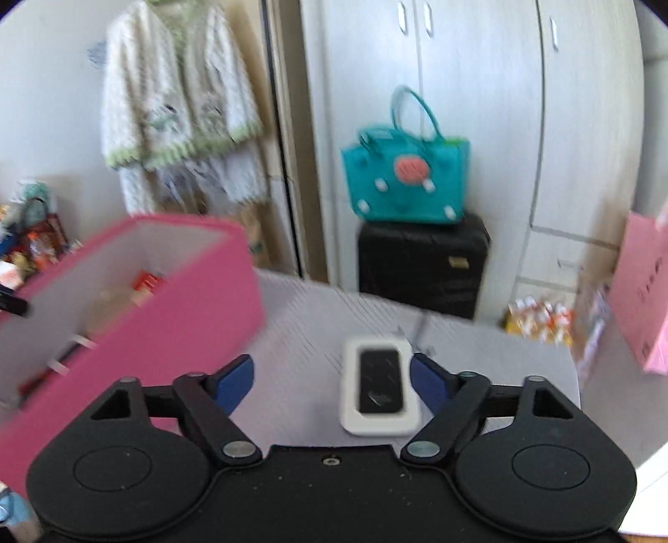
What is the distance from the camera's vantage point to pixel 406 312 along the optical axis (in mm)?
309

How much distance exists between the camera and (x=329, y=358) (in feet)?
0.886

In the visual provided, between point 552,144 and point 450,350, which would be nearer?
point 450,350

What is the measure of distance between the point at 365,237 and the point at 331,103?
454 millimetres

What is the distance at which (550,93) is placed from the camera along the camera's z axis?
1.809 ft

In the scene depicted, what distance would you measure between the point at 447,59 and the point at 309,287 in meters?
0.766

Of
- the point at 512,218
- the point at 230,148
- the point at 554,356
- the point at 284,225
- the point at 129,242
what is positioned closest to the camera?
the point at 554,356

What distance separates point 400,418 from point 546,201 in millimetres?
863

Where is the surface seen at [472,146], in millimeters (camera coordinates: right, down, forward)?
(406, -406, 752)

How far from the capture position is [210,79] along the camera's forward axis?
2.810ft

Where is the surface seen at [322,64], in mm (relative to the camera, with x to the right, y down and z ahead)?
(-22, -694, 777)

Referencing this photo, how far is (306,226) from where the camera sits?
1340mm

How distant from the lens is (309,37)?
733mm

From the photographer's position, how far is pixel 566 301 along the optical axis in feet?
2.816

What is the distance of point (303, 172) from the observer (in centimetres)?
121.3

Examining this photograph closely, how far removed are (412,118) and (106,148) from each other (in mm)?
925

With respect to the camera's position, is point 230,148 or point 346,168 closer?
point 346,168

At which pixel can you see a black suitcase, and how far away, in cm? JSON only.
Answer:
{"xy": [421, 265], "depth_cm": 78.3}
